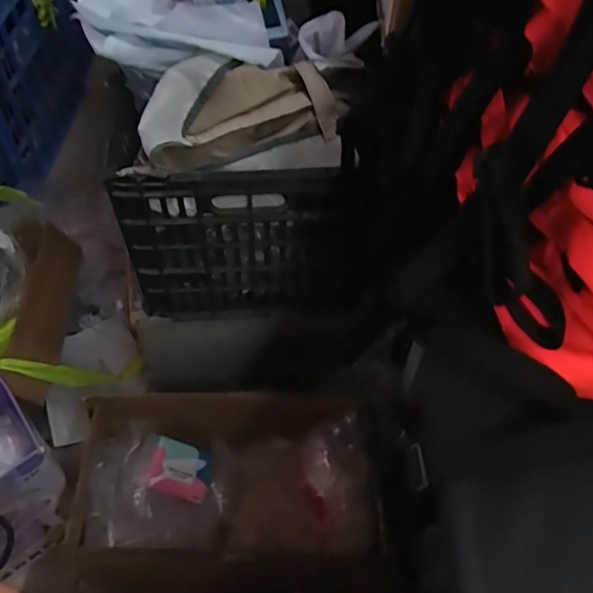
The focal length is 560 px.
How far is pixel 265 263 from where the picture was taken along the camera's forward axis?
29.62 inches

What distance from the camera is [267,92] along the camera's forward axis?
685 mm

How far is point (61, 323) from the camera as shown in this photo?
121.0cm

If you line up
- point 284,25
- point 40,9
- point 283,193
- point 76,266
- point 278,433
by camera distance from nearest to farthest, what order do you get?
1. point 283,193
2. point 284,25
3. point 278,433
4. point 76,266
5. point 40,9

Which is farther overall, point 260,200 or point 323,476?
point 323,476

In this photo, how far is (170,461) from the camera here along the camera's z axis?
3.102 ft

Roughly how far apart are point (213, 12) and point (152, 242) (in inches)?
11.55

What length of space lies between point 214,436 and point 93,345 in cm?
47.9

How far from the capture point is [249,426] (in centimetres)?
94.9

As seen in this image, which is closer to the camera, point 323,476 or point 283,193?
point 283,193

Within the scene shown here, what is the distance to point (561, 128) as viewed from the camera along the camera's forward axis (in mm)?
347

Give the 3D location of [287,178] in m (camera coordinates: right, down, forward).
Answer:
(-0.010, -0.134, 0.627)

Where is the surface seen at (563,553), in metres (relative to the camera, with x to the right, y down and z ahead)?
(0.170, 0.164, 0.356)

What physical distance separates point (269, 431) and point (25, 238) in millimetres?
590

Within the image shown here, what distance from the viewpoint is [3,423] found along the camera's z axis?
87.8 cm

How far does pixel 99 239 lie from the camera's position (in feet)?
4.39

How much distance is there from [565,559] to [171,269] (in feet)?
1.81

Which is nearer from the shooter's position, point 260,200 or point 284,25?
point 260,200

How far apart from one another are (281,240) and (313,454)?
340 mm

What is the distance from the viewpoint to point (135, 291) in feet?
2.77

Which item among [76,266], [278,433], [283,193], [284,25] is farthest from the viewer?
[76,266]

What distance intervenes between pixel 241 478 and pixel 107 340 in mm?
513

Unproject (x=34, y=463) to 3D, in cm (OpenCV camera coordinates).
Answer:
(-38.0, 24.1, 81.1)
